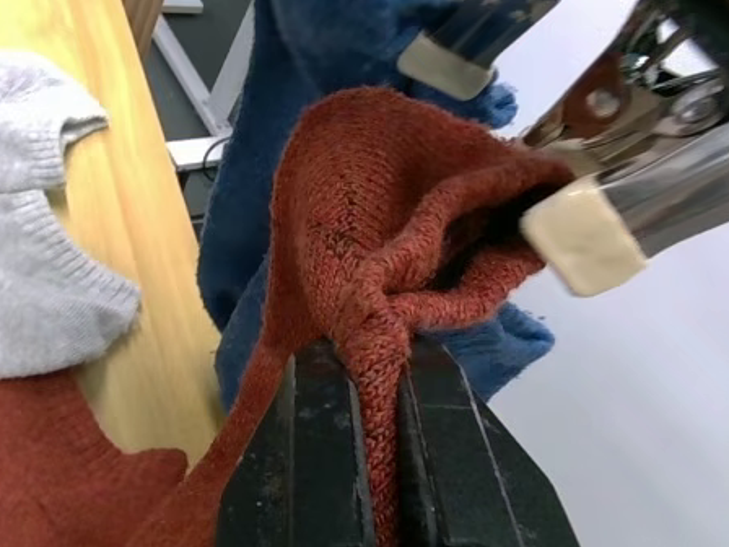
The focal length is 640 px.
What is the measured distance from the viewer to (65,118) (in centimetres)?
29.8

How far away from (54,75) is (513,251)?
29.0 centimetres

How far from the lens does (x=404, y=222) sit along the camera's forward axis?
102 mm

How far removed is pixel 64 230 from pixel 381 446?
0.241 metres

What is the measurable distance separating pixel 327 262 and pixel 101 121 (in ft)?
0.912

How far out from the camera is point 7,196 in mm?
268

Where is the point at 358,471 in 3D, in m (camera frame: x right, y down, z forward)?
(-0.001, 0.020, 0.063)

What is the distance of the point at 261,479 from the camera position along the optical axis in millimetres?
64

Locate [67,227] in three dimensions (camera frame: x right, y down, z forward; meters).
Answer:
(-0.138, -0.022, 0.283)

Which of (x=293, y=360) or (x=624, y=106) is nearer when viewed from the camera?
(x=293, y=360)

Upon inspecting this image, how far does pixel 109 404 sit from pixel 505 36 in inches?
8.15

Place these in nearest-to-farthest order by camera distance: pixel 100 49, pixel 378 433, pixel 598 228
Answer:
pixel 378 433
pixel 598 228
pixel 100 49

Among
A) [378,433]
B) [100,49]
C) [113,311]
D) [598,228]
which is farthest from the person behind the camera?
[100,49]

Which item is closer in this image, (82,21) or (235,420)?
(235,420)

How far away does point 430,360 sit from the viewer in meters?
0.081

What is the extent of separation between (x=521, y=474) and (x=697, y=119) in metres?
0.063

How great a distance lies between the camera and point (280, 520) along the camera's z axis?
6.0cm

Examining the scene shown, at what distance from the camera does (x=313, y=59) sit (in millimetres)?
145

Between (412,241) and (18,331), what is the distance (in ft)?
0.671

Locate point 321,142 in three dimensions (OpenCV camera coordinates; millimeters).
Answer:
(-7, -22, 109)

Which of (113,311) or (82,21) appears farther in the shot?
(82,21)

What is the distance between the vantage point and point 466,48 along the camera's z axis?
128 mm

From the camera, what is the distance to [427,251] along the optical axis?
0.093 metres
